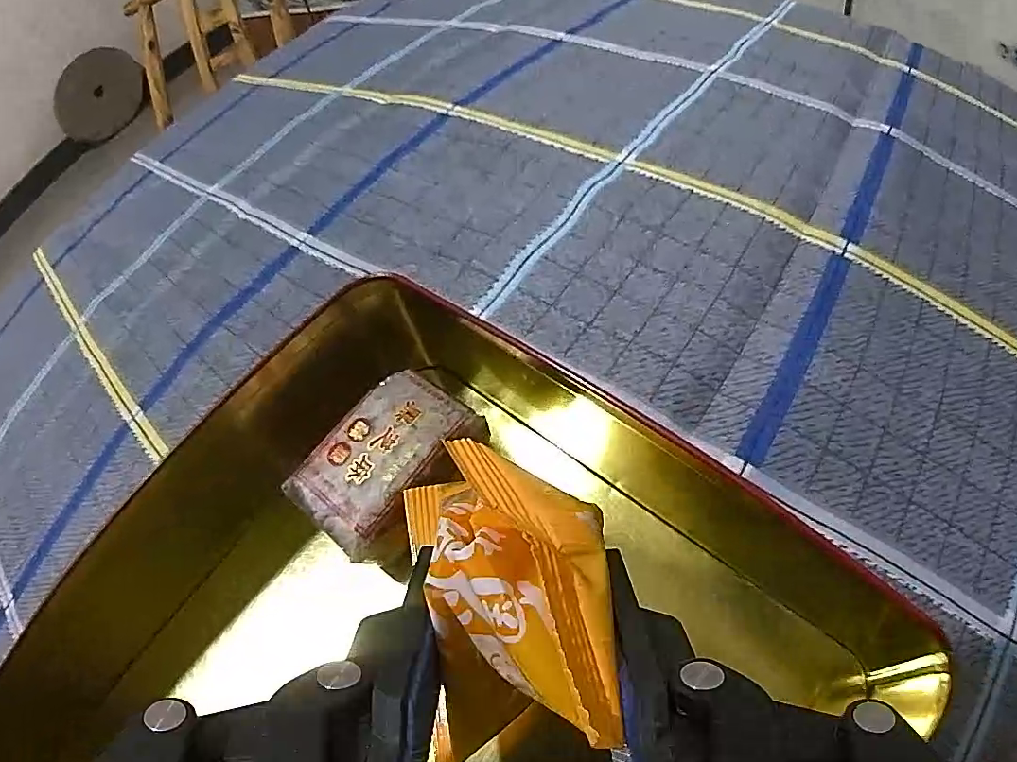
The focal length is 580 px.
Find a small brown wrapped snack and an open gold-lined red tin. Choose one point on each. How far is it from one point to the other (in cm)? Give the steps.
Small brown wrapped snack: at (377, 469), depth ≈ 15.1 cm
Open gold-lined red tin: at (212, 455), depth ≈ 14.2 cm
Difference across the image ≈ 4.6 cm
Depth difference = 15.1 − 14.2 = 0.9 cm
Straight-line distance = √(difference across the image² + depth difference²) = √(4.6² + 0.9²) = 4.7 cm
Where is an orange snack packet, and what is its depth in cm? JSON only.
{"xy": [515, 597], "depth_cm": 9.3}
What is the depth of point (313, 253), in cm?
24.1
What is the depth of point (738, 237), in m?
0.207
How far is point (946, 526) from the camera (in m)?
0.140
